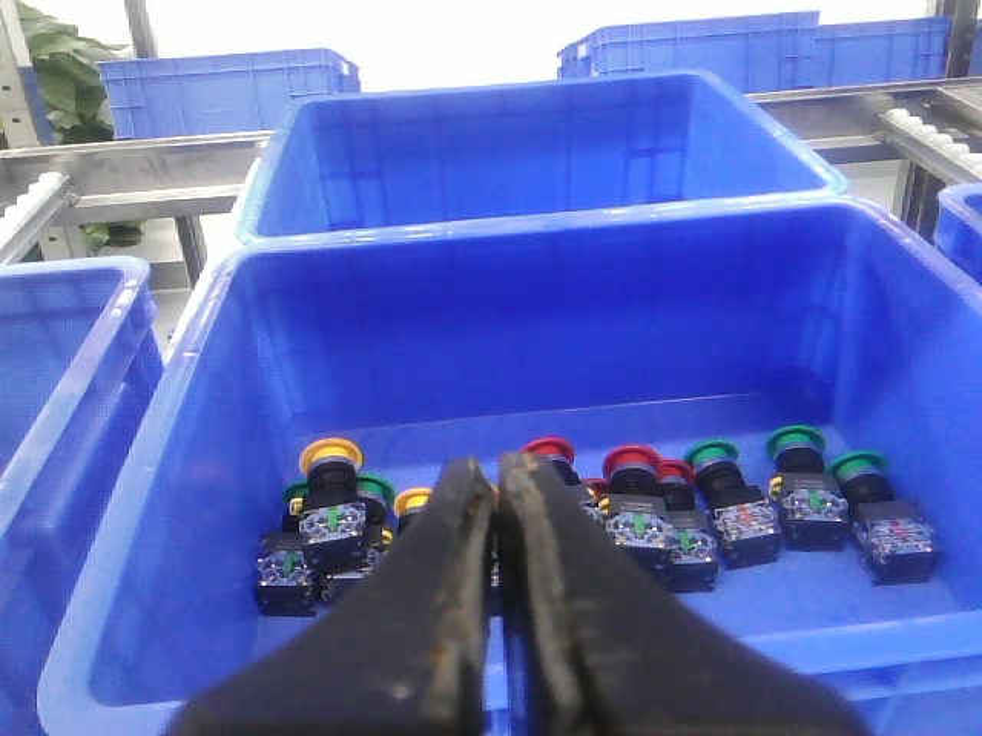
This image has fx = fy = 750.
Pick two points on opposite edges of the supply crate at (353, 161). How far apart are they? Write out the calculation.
True size ≈ 42.8 cm
Edges: (254, 176), (778, 125)
Size in the image = sqrt((778 - 254)^2 + (176 - 125)^2) = 526 px
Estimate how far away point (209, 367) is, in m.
0.402
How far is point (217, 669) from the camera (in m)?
0.365
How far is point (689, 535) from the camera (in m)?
0.441
